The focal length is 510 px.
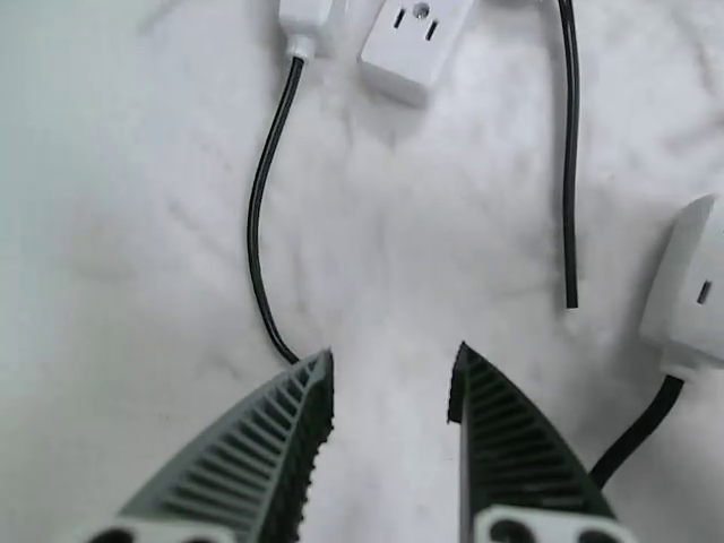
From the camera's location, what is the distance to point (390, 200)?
189 mm

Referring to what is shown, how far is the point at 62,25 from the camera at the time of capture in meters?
0.225

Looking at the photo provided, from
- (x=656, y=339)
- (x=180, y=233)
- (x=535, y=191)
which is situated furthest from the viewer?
(x=180, y=233)

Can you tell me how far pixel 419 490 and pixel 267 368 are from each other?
69mm

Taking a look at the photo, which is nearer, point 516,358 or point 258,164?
point 516,358

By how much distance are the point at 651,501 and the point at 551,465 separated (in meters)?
0.102

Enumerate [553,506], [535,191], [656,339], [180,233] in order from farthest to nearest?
[180,233] > [535,191] > [656,339] > [553,506]

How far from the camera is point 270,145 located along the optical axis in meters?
0.191

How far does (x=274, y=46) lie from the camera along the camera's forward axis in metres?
0.205

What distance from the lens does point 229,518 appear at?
78 mm

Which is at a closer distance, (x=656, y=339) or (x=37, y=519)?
(x=656, y=339)

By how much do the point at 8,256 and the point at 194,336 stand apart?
92mm

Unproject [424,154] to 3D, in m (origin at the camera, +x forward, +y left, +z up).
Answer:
(0.189, -0.023, 0.044)

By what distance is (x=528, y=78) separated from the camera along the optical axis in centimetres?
18.5

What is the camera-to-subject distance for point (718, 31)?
17.6cm

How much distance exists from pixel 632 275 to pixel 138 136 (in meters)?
0.195

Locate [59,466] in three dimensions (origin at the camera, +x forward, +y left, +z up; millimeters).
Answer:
(200, 119, -76)

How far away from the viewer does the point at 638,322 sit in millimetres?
170

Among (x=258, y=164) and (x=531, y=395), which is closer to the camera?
(x=531, y=395)

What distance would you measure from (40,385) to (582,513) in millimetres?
207

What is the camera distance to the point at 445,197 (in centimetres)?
18.6

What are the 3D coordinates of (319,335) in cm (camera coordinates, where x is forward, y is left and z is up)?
(18.8, 1.6, -2.3)

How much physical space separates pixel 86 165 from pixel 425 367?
16.2cm
